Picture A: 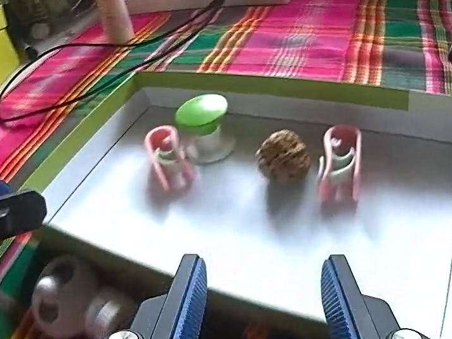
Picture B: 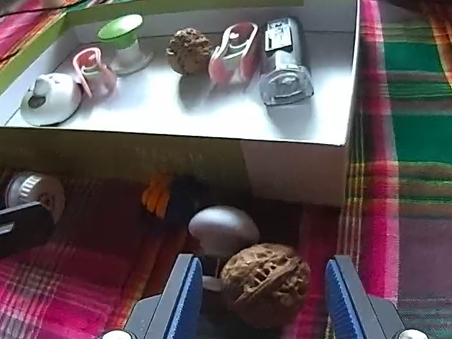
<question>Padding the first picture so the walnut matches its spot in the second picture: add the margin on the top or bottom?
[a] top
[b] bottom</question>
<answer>[a] top</answer>
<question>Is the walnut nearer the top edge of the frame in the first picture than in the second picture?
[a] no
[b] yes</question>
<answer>[b] yes</answer>
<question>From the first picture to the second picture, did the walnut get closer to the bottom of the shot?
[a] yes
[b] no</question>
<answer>[a] yes</answer>
